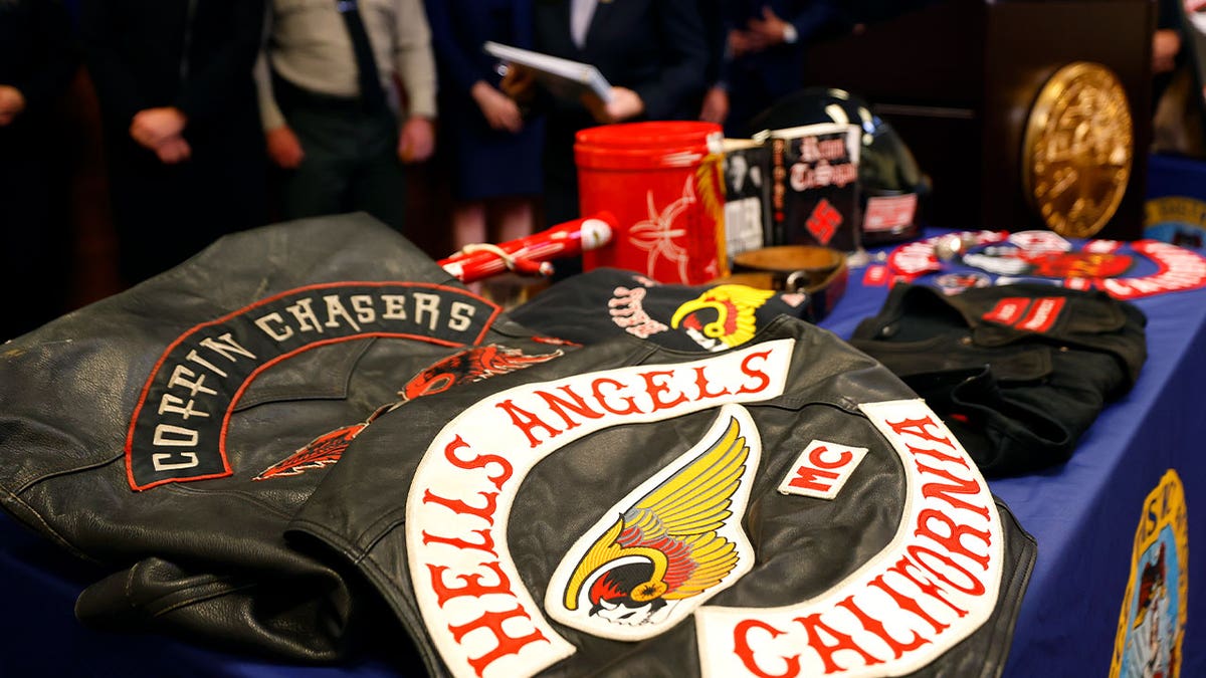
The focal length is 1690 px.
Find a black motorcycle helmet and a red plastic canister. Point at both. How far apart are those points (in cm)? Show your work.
Black motorcycle helmet: at (874, 152), depth ≈ 218.1 cm
Red plastic canister: at (656, 197), depth ≈ 189.3 cm
Offset across the image ≈ 30.3 cm
Depth offset = 218.1 − 189.3 = 28.8 cm
Straight-line distance = √(offset across the image² + depth offset²) = √(30.3² + 28.8²) = 41.8 cm
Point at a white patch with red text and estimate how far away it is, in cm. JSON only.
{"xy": [885, 586], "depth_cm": 122.0}
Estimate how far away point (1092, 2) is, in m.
2.509
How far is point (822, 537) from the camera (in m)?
1.277
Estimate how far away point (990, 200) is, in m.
2.522
